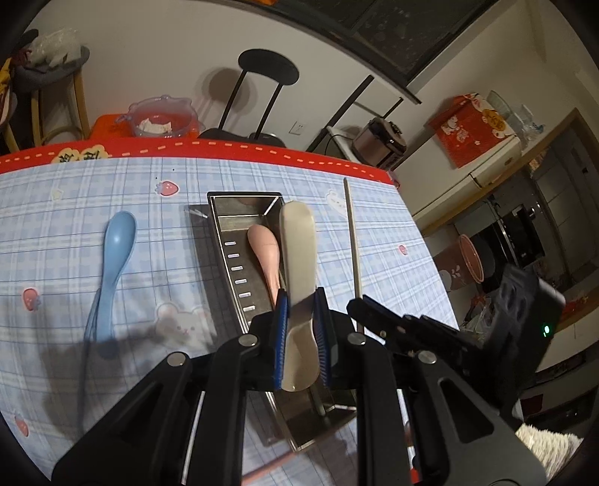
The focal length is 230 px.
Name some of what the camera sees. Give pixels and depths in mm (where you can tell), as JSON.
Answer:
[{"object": "cream spoon", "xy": [298, 247], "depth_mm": 108}, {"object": "table", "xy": [75, 209]}, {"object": "metal tray", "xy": [225, 239]}, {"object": "blue spoon", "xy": [114, 247], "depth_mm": 175}]

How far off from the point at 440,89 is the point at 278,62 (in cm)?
130.5

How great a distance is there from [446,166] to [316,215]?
1585mm

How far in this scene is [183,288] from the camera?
8.36 inches

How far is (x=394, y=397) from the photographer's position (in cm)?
4.9

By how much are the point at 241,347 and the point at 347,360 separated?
1.48 inches

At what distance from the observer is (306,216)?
106 mm

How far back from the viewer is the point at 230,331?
217mm

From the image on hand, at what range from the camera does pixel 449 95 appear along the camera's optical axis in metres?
1.24

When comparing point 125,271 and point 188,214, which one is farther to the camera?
point 188,214

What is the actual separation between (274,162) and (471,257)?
1.12 metres

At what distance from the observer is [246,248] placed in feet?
0.90

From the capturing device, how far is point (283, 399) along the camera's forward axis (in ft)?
0.67

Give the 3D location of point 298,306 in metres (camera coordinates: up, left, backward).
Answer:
(-0.034, 0.000, -0.114)

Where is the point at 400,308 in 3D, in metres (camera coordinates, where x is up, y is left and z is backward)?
(-0.121, -0.178, -0.370)

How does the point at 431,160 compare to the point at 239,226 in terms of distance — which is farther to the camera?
the point at 431,160

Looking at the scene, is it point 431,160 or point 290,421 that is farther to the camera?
point 431,160

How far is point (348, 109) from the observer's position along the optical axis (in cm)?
123.9
